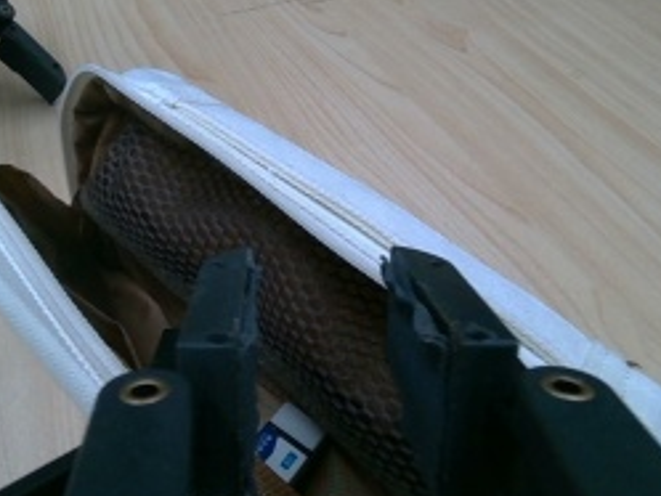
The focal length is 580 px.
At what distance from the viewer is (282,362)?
160 millimetres

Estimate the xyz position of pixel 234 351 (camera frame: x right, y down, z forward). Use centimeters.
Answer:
(-1.2, 1.3, 7.0)

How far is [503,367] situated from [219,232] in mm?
105

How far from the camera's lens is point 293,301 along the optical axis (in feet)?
0.504

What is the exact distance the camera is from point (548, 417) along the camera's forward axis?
0.065 m

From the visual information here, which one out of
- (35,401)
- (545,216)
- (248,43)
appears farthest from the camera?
(248,43)

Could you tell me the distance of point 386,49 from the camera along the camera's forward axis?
37.3 centimetres

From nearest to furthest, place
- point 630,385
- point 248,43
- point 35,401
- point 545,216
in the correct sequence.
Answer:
point 630,385, point 35,401, point 545,216, point 248,43

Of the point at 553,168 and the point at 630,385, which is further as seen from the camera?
the point at 553,168

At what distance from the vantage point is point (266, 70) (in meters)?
0.349

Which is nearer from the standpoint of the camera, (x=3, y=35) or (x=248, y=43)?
(x=3, y=35)

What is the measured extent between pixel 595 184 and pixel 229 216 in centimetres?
21.7

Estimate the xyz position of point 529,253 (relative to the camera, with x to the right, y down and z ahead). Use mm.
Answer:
(89, 2, 271)

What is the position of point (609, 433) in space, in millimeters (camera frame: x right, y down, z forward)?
(29, 19, 63)

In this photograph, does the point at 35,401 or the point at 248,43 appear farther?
the point at 248,43

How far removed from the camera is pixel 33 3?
38.0 cm

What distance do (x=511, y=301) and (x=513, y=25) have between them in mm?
345

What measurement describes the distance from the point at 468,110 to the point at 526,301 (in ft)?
0.798

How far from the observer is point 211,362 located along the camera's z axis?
0.229 feet

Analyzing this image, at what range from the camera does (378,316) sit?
0.147m

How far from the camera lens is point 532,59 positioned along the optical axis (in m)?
0.377

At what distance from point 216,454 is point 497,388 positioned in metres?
0.037

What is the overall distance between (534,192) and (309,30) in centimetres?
18.4
